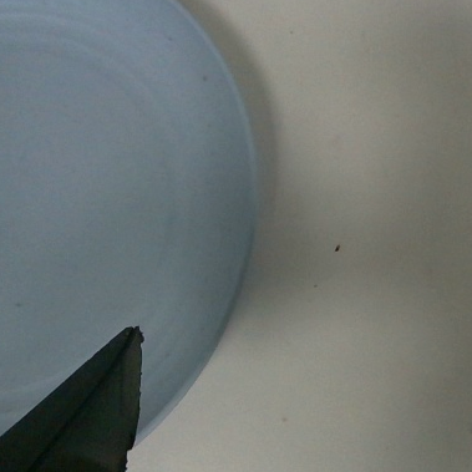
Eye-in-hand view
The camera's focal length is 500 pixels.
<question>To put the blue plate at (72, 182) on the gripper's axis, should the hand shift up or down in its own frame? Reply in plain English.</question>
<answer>To aim directly at the blue plate at (72, 182), the end effector must shift, in its own frame, down.</answer>
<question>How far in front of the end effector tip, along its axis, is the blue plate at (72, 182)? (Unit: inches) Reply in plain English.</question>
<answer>In the gripper's forward direction, the gap from the tips to the blue plate measures 4.4 inches.</answer>
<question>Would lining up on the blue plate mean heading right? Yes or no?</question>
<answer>no</answer>
